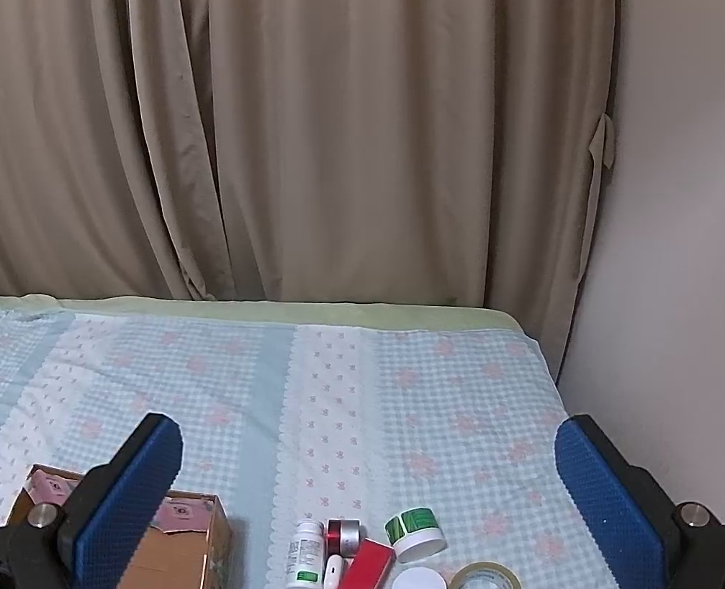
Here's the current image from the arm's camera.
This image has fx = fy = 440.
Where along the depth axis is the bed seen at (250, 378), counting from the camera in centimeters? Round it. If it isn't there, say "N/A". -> 83 cm
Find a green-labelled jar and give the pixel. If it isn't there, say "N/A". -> (414, 531)
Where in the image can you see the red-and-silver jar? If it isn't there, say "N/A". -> (344, 534)
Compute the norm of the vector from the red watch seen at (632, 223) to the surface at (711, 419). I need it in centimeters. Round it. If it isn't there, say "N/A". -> N/A
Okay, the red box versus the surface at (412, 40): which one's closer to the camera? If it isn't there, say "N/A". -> the red box
